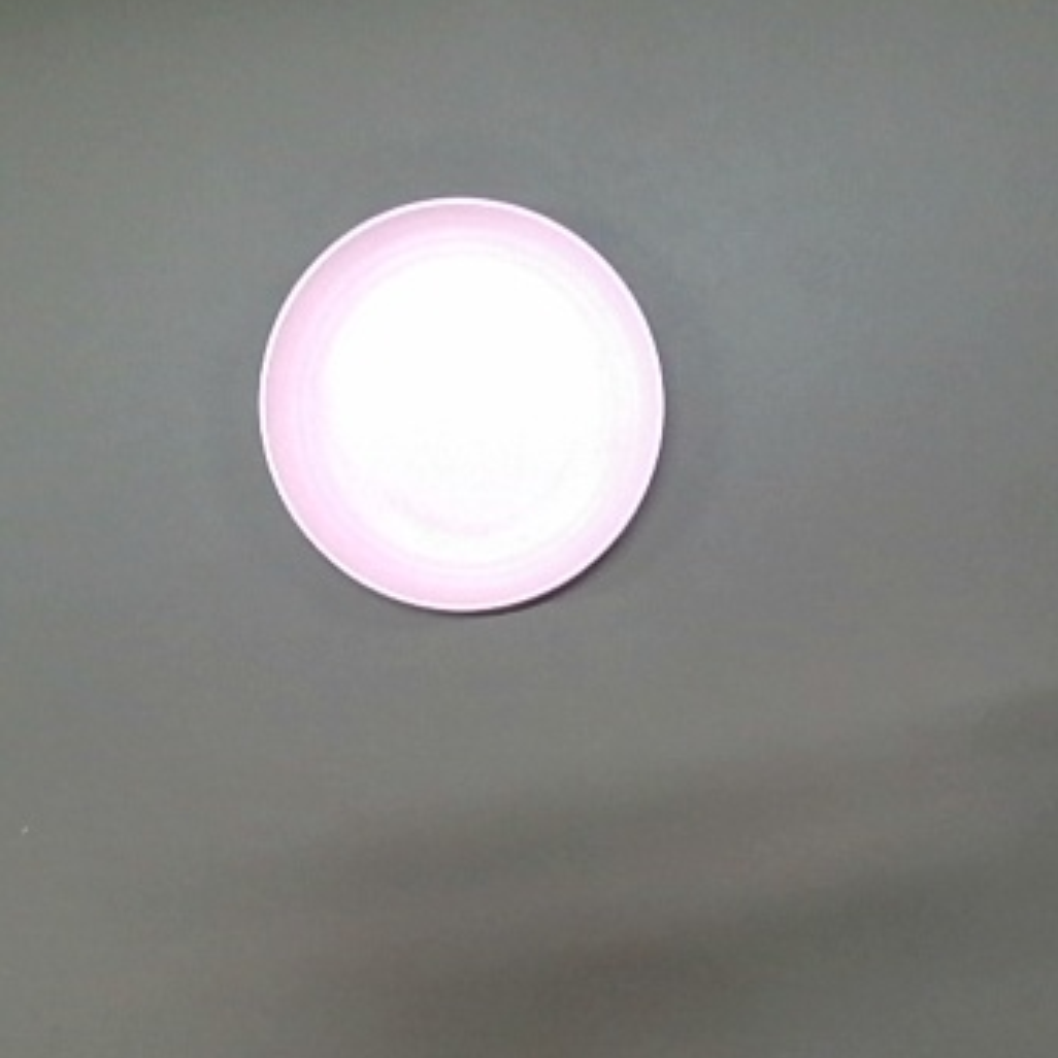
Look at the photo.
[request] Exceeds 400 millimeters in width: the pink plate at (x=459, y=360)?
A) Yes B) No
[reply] B
